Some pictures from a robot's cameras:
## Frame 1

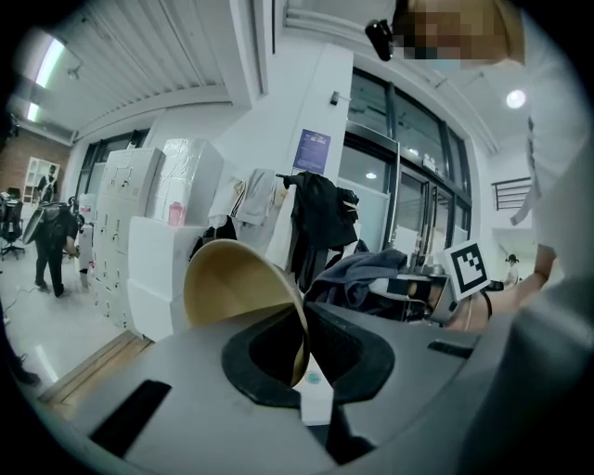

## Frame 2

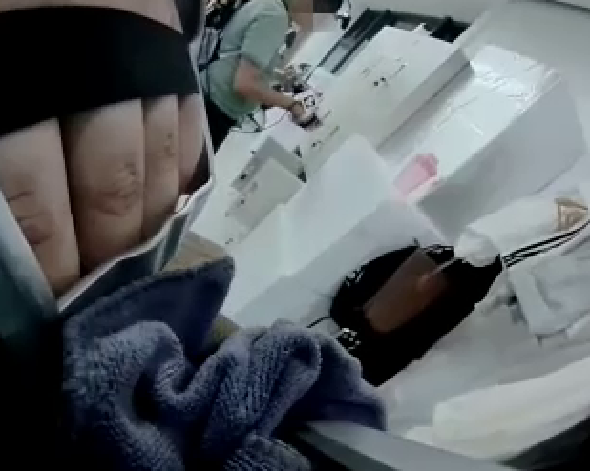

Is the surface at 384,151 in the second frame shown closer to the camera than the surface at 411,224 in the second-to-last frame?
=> yes
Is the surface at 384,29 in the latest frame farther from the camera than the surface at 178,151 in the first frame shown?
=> yes
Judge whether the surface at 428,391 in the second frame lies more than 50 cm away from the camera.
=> yes
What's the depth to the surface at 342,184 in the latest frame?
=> approx. 116.1 cm
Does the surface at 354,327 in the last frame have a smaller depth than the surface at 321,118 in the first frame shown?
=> yes
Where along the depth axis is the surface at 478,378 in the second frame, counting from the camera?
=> approx. 83.9 cm
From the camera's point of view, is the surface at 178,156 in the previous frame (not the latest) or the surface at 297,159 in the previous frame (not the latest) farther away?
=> the surface at 297,159 in the previous frame (not the latest)
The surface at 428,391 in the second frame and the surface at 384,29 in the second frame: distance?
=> approx. 193.9 cm
